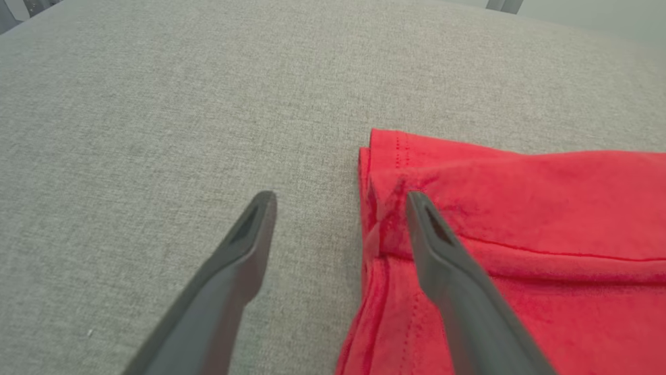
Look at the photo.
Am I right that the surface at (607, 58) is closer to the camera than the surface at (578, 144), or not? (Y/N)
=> N
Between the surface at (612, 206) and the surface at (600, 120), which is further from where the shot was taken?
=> The surface at (600, 120)
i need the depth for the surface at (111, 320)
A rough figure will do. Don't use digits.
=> Five inches
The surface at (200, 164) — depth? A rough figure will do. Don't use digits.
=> Seven inches
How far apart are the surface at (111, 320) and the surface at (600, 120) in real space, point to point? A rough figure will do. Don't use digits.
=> Twelve inches
